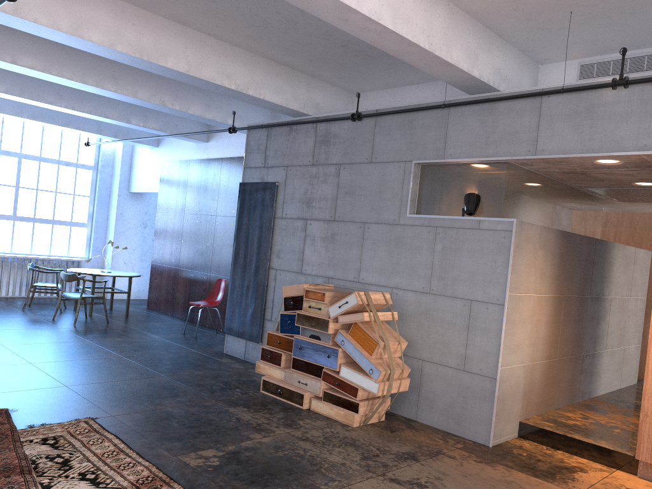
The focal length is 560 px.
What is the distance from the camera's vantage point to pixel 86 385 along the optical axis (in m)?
5.90

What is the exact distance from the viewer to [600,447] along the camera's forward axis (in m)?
5.12

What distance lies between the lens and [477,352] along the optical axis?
5429 millimetres

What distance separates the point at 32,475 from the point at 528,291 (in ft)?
14.5

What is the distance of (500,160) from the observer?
215 inches

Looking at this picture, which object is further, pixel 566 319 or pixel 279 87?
pixel 279 87

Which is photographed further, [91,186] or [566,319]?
[91,186]

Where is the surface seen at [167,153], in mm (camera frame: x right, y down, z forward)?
(-3872, -2181, 11933)

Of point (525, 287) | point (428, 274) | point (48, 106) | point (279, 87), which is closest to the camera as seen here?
point (525, 287)

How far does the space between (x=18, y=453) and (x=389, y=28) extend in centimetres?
417

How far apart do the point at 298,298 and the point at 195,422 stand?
1734 mm

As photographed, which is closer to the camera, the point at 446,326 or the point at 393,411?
the point at 446,326

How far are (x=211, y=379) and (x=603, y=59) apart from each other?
5.57 metres

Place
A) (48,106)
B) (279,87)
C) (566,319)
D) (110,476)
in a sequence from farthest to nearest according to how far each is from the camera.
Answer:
(48,106), (279,87), (566,319), (110,476)

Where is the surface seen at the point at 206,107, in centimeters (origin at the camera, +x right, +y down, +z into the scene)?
(-218, -226, 856)

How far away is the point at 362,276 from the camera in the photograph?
21.3 feet

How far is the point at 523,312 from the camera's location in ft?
18.1

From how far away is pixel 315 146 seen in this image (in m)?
7.20

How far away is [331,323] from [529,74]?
3447 millimetres

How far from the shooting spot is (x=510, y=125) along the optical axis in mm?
5340

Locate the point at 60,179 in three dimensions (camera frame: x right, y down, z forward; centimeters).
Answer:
(-639, -171, 1245)

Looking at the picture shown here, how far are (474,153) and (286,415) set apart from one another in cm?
319

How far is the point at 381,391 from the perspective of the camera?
17.4 ft
